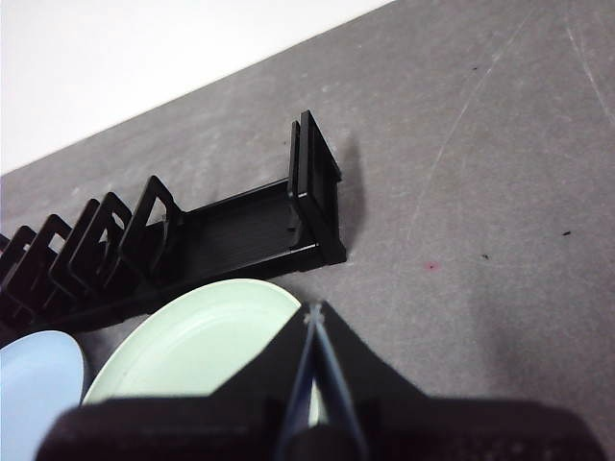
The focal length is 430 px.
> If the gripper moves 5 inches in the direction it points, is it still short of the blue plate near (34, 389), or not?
yes
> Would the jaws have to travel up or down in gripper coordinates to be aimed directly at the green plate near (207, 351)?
down
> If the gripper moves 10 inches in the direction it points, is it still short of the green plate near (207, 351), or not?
no
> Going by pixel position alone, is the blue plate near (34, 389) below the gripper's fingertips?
yes
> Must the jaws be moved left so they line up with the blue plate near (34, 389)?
yes
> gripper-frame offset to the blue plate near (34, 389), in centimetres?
left by 26.3; down by 21.6; forward by 21.0
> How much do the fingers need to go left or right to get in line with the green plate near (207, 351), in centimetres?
left by 8.8
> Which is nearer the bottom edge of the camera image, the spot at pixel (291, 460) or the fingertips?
the spot at pixel (291, 460)
